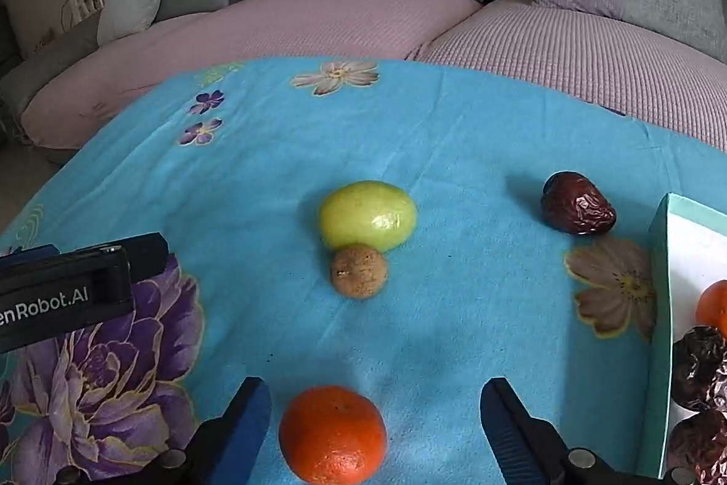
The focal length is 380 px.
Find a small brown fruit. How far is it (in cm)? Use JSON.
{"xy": [359, 271], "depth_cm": 16.8}
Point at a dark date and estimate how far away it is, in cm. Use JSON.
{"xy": [576, 212], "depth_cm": 17.5}
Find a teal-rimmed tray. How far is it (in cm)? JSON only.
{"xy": [660, 294], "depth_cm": 13.9}
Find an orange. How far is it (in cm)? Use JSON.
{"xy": [333, 436], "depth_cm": 11.5}
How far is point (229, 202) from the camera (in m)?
0.23
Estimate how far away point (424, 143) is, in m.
0.25
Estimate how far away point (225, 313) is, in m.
0.18
